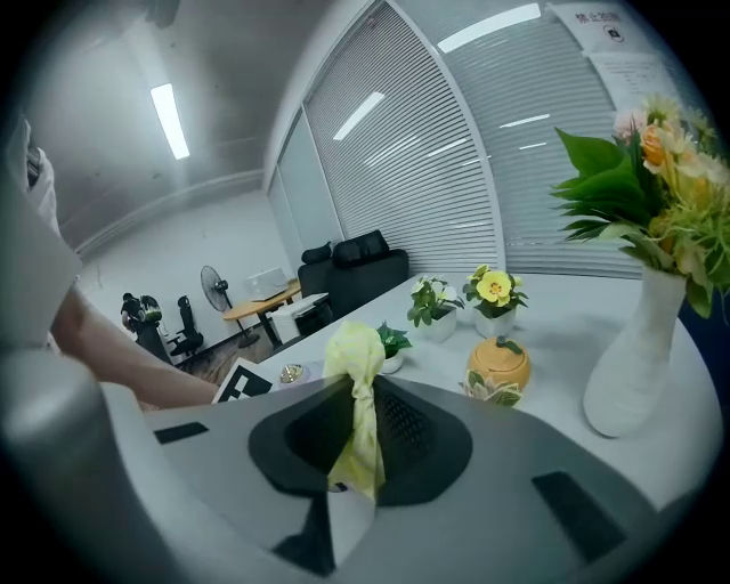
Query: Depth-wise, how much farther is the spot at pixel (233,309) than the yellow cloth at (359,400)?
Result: Around 159.1 cm, I think.
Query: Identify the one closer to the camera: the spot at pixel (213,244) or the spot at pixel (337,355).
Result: That would be the spot at pixel (337,355).
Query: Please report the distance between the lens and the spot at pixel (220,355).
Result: Estimated at 226.9 cm.
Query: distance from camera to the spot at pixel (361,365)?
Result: Around 10.2 cm.
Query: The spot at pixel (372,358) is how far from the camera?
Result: I'd say 10.5 cm.
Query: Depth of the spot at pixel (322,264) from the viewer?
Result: 150.6 cm.
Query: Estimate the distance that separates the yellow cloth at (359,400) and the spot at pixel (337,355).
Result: approx 3.3 cm
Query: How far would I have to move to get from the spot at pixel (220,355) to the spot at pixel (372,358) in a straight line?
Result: approx 335.0 cm
